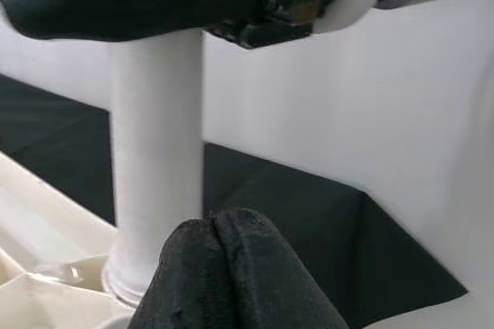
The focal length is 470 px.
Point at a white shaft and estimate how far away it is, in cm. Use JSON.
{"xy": [157, 72], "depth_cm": 16.5}
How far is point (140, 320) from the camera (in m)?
0.07
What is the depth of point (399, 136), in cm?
33.0
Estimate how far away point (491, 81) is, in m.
0.28
